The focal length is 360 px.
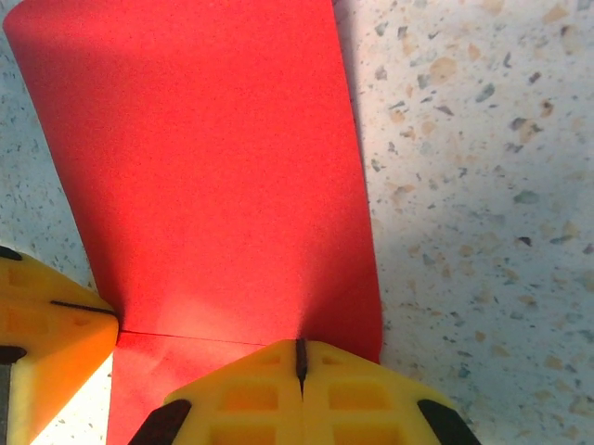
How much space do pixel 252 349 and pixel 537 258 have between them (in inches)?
2.87

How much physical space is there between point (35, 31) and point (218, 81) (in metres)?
0.072

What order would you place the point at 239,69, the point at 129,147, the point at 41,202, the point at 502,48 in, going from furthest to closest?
the point at 41,202
the point at 129,147
the point at 239,69
the point at 502,48

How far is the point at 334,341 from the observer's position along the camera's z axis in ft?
0.293

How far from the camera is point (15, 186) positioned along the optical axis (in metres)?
0.137

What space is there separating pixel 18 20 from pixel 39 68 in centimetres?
1.6

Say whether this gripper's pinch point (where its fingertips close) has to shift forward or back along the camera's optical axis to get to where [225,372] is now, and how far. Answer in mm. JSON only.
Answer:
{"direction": "back", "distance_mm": 20}

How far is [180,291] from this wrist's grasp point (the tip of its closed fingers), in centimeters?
4.3

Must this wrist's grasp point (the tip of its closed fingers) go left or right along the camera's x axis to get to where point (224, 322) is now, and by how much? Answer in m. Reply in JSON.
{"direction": "left", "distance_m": 0.023}

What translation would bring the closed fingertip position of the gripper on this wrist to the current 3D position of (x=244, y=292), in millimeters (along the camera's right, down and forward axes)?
(-16, -17, 6)

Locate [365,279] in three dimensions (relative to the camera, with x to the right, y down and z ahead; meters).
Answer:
(0.015, 0.012, 0.083)

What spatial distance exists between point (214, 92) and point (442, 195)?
59 mm

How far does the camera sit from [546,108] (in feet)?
0.206

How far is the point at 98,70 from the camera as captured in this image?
106 millimetres

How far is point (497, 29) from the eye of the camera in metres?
0.063

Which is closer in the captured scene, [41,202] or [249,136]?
[249,136]

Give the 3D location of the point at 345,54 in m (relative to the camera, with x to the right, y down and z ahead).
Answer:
(0.010, -0.036, 0.076)

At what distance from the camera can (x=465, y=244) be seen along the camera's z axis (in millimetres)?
73

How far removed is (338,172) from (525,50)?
0.040 m

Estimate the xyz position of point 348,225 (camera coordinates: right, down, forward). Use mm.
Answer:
(11, 0, 82)

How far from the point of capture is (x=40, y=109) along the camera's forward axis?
0.397 ft

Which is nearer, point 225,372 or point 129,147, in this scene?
point 225,372

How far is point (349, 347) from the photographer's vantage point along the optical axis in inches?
3.46

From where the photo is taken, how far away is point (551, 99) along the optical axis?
0.204ft

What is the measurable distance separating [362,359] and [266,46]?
0.072 meters

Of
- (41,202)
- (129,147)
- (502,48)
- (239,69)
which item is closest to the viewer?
(502,48)
